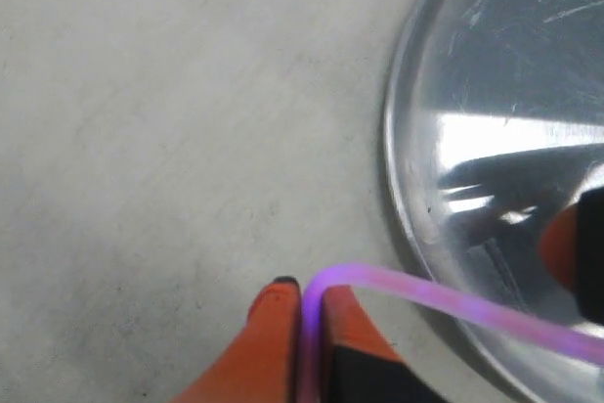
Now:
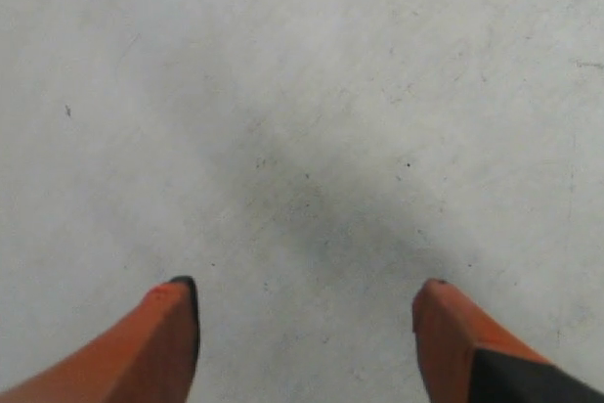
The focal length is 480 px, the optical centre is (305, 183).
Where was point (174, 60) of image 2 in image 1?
out of view
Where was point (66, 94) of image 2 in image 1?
out of view
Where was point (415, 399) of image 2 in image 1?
out of view
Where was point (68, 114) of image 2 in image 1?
out of view
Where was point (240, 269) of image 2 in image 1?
out of view
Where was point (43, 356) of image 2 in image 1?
out of view
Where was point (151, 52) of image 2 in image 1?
out of view
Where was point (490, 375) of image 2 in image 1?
on the gripper
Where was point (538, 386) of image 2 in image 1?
on the gripper
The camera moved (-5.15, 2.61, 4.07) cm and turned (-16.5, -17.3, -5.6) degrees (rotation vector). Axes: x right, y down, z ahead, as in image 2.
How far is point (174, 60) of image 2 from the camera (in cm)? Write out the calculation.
Match in image 1: out of view, so can't triangulate
Depth ≈ 23.9 cm
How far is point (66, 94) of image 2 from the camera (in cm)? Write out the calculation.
Match in image 1: out of view, so can't triangulate
Depth ≈ 27.0 cm
